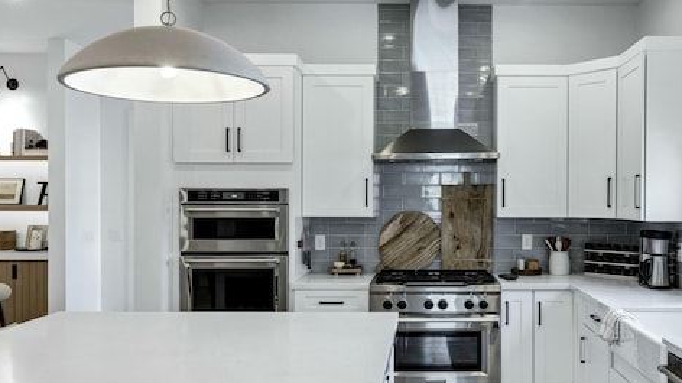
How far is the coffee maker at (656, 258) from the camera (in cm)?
381.1
